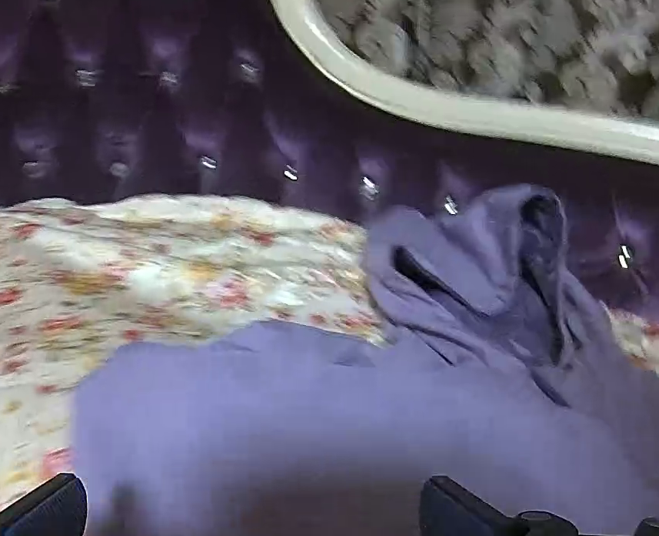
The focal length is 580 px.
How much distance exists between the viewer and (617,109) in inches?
21.65

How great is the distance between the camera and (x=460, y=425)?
25.7 centimetres

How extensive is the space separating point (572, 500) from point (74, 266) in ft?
1.224

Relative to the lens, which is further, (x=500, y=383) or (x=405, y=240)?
(x=405, y=240)

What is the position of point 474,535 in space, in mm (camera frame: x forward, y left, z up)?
(106, -31, -53)

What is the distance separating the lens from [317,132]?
0.635 meters

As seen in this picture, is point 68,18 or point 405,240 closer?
point 405,240

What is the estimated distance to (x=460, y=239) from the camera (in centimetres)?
52.0

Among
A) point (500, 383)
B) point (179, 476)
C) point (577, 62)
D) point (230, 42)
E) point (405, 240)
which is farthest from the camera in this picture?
point (230, 42)

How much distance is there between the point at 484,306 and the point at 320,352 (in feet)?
0.709

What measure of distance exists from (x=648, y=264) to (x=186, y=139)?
0.527 m

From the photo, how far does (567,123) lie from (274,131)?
0.323 metres

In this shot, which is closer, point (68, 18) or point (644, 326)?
point (644, 326)

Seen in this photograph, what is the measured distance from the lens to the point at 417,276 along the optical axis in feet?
1.382

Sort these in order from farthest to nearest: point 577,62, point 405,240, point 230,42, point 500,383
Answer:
point 230,42, point 577,62, point 405,240, point 500,383

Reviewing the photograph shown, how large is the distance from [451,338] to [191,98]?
0.435 meters

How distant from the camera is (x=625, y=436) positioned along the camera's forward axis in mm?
281

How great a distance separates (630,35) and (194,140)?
50.1 centimetres

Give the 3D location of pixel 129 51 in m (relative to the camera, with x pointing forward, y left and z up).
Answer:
(0.616, 0.226, 0.263)

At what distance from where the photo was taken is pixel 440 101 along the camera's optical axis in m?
0.611

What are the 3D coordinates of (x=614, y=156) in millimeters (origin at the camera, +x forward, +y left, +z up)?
(538, -297, 122)

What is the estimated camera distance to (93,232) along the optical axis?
50.8 centimetres

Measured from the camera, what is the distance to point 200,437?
7.73 inches
